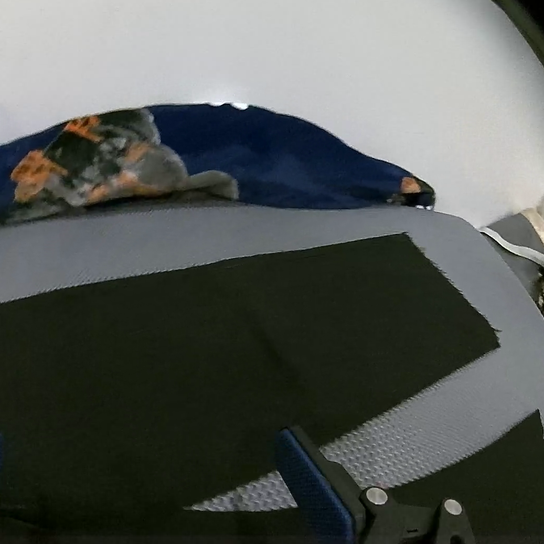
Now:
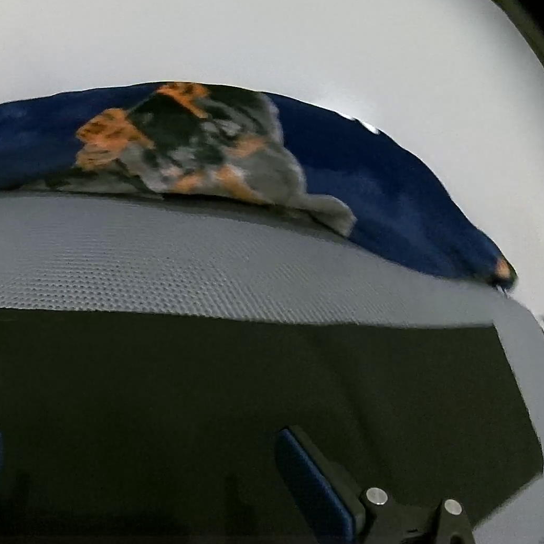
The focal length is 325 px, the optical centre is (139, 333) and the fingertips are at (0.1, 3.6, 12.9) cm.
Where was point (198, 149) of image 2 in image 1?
[100, 165]
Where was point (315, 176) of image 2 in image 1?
[192, 159]
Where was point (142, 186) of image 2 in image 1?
[67, 204]
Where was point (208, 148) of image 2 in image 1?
[107, 163]
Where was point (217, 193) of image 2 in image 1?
[123, 195]
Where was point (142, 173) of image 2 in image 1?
[64, 194]
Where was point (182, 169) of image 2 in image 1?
[92, 184]
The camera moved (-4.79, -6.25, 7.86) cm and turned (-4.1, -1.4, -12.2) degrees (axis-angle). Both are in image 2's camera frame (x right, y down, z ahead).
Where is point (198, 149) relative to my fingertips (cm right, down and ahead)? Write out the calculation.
In image 1: (100, 165)
Lens distortion: too large to triangulate
Depth by eye: about 26.9 cm
Right of the camera: about 5.6 cm
Down from the camera: about -17.5 cm
From the fingertips = (right, down, depth) - fingertips = (5.6, -17.5, 26.9) - (0.1, 3.6, 12.9) = (5.5, -21.1, 14.0) cm
Between the fingers? no
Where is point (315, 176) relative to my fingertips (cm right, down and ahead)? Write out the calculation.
In image 1: (192, 159)
Lens distortion: too large to triangulate
Depth by eye: about 24.3 cm
Right of the camera: about 16.3 cm
Down from the camera: about -14.6 cm
From the fingertips = (right, down, depth) - fingertips = (16.3, -14.6, 24.3) - (0.1, 3.6, 12.9) = (16.2, -18.2, 11.4) cm
Between the fingers? no
